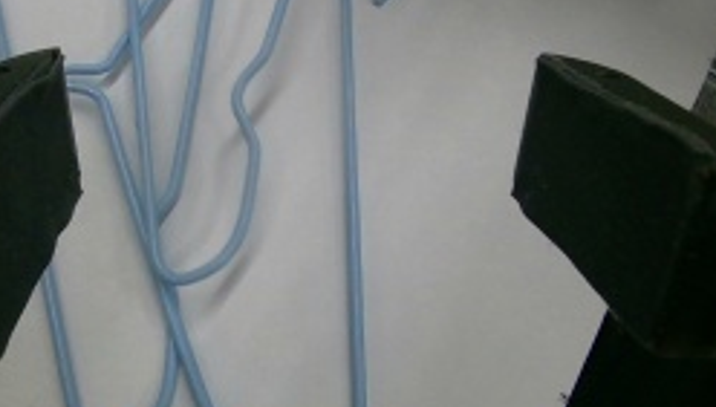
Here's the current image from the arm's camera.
I need the actual distance from the spot at [105, 4] to the spot at [111, 36], not the on-screen one. Tell me briefly.
The spot at [105, 4] and the spot at [111, 36] are 1.6 cm apart.

I need the actual distance from the spot at [396, 316] to the spot at [134, 295], not the on-screen one. Tell me briefly.
From the spot at [396, 316] to the spot at [134, 295] it is 9.5 cm.

how far away is the spot at [111, 36] from the camera in this shot
Tell me briefly.
Along the camera's viewing axis, the spot at [111, 36] is 24.0 cm out.

